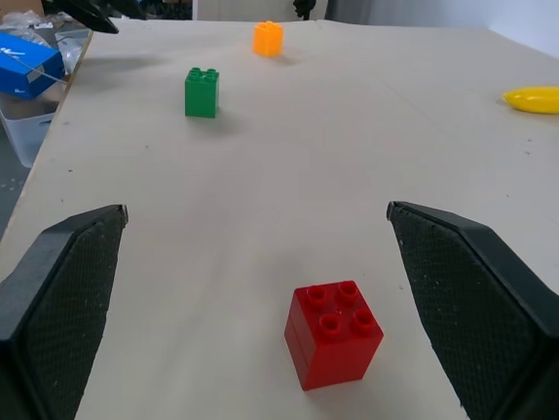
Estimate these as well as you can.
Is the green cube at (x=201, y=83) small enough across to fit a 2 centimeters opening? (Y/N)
N

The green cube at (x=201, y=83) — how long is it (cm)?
4.4

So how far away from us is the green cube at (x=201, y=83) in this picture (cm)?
37.0

